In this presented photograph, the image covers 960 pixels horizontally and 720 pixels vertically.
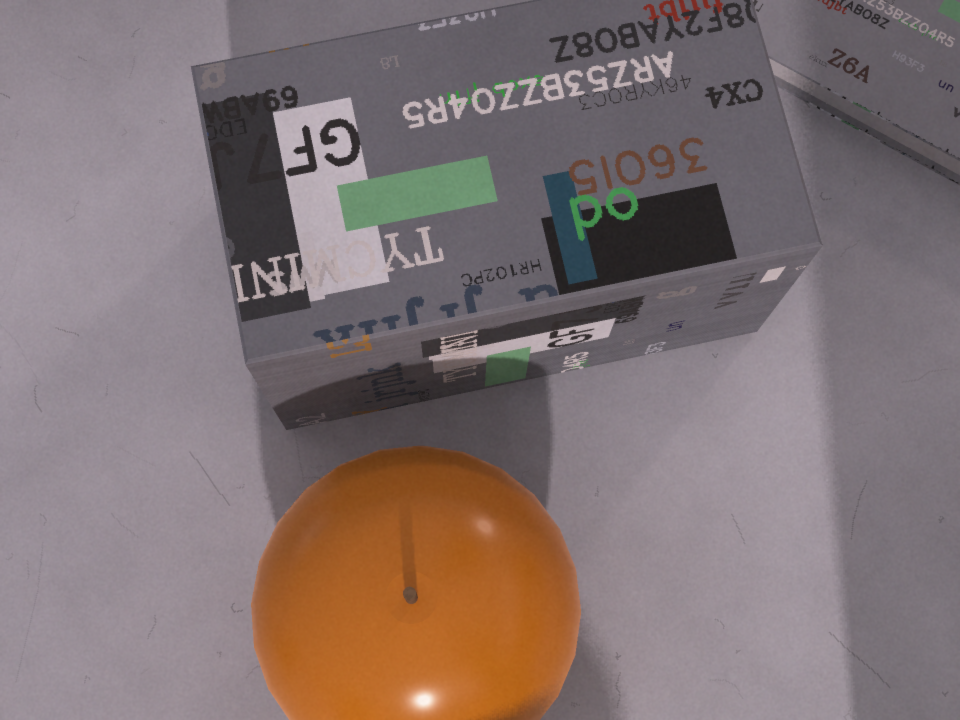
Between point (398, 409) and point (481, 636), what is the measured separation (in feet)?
0.288

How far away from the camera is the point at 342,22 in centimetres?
38.1

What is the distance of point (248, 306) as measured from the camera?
28.9 centimetres

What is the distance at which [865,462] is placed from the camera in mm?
354

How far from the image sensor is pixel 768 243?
0.963 feet

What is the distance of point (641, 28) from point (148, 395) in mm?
149

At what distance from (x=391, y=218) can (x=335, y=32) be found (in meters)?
0.105

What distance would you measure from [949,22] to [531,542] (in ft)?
0.594

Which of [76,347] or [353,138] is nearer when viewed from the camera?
[353,138]

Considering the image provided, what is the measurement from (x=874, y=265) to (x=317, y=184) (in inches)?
5.95

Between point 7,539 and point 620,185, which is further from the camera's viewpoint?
point 7,539

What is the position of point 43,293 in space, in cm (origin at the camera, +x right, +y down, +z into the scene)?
(-10.9, -1.7, 36.2)

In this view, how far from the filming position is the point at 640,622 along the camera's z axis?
34.4 centimetres

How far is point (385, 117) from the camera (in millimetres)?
299

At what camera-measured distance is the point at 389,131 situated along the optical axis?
299 millimetres

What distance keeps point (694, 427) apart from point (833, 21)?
0.110 meters

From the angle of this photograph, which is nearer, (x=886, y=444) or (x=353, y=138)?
(x=353, y=138)

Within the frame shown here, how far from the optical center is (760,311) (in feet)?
1.115

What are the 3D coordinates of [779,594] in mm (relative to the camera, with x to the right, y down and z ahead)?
(72, 56, 346)

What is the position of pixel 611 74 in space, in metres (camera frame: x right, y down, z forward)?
(0.028, -0.060, 0.302)

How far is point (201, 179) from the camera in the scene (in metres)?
0.370
